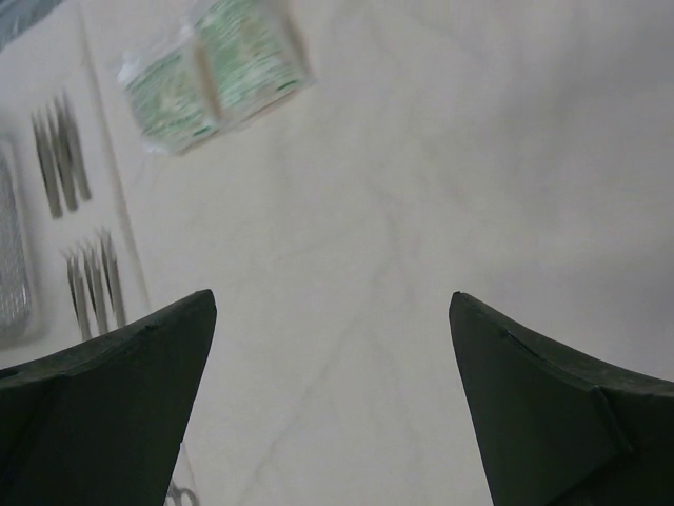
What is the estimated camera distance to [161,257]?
1.366 feet

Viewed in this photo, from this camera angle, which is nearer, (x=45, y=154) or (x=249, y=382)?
(x=249, y=382)

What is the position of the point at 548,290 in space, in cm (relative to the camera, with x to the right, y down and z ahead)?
(14.3, 2.8, 29.0)

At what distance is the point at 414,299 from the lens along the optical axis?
12.79 inches

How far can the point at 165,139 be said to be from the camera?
0.41m

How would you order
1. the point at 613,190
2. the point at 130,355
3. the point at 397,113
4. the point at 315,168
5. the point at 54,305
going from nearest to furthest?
the point at 130,355
the point at 613,190
the point at 397,113
the point at 315,168
the point at 54,305

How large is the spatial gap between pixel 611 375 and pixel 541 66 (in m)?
0.28

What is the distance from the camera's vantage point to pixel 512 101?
0.30 metres

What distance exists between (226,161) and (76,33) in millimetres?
258

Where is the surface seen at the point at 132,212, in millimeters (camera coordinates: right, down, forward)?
(-223, -40, 429)

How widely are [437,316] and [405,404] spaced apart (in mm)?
75

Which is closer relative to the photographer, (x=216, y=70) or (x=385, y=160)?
(x=385, y=160)

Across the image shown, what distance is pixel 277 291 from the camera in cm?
36.9

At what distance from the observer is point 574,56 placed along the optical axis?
282 mm

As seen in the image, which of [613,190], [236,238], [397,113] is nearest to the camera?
[613,190]

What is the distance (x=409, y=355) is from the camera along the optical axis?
327 millimetres

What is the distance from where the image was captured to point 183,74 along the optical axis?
0.40 m

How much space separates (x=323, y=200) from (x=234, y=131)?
11.3 centimetres

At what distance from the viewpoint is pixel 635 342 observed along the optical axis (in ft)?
0.89

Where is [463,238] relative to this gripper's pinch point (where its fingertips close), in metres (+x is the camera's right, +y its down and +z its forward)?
(0.094, -0.028, 0.161)

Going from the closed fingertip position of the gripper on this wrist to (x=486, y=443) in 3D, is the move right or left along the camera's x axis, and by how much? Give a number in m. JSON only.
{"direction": "right", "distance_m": 0.044}

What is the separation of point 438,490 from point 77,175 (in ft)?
1.57

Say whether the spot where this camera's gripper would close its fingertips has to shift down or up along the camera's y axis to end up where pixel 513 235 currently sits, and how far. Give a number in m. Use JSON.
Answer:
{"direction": "up", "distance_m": 0.029}

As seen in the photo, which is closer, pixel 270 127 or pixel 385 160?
pixel 385 160

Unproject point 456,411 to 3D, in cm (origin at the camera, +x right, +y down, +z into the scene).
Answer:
(8.4, 12.2, 31.4)

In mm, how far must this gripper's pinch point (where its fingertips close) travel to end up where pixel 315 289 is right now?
208

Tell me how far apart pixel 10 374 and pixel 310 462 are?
12.93 inches
